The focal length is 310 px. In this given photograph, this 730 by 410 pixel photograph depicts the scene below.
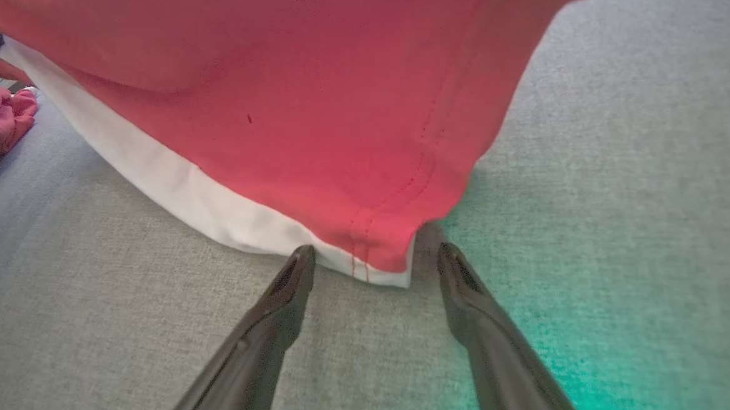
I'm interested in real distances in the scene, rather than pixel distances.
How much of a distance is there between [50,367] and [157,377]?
6.2 centimetres

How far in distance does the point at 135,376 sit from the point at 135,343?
1.2 centimetres

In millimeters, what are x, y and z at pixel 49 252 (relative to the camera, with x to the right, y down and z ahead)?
(-172, 25, 163)

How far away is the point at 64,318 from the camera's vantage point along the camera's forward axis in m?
0.135

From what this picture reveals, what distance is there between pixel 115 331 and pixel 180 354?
1.56 inches

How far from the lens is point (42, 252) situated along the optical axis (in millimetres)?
165

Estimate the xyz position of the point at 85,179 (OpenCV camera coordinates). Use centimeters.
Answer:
(-18.1, -1.6, 19.8)

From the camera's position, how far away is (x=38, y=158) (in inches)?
9.20

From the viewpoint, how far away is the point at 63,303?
140mm

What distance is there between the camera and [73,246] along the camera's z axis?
16.0 centimetres

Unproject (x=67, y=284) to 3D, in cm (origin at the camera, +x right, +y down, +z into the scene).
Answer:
(-14.6, 3.9, 14.6)

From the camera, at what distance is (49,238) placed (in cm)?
17.0

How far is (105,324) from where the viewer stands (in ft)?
0.416

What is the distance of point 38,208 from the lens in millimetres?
191

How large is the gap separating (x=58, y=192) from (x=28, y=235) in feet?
0.109

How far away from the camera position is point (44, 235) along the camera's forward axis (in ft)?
0.568
